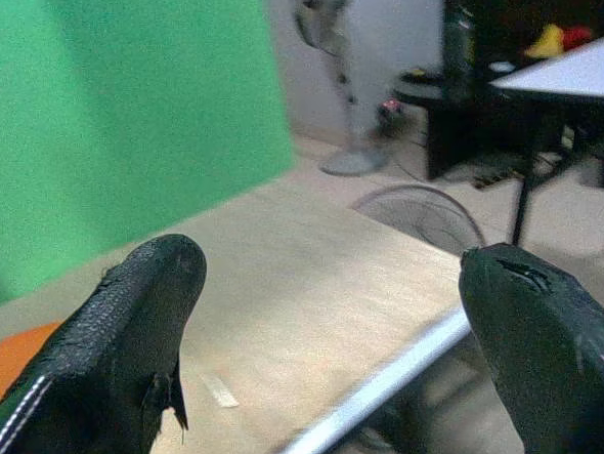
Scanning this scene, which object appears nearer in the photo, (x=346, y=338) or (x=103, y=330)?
(x=103, y=330)

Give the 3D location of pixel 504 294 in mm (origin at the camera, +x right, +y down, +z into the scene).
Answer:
(40, 13, 82)

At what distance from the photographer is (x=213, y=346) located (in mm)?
325

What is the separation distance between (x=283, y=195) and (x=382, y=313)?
0.830 feet

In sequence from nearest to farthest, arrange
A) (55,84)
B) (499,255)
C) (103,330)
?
(103,330) < (499,255) < (55,84)

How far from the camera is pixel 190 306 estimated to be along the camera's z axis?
9.5 centimetres

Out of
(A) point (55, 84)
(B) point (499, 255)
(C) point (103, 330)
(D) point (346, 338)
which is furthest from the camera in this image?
(A) point (55, 84)

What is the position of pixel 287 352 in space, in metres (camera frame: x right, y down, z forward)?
(-0.011, 0.091, 0.306)

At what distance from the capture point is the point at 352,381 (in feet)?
0.90

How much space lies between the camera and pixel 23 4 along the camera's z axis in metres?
0.38

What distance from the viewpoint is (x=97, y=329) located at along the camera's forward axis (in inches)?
2.45

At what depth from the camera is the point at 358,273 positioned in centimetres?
37.0

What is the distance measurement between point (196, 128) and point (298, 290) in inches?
10.10

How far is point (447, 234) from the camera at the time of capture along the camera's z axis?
0.94m

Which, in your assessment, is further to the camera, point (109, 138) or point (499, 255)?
point (109, 138)

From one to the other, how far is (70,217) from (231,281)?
0.21 m

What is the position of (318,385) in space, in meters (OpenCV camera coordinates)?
(0.011, 0.105, 0.276)

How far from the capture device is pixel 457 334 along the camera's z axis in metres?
0.29

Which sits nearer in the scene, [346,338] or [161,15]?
[346,338]

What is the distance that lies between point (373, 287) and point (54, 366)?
1.017ft

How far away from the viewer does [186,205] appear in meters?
0.53

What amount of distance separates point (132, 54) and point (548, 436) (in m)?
0.49

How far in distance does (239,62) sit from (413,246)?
30.8cm
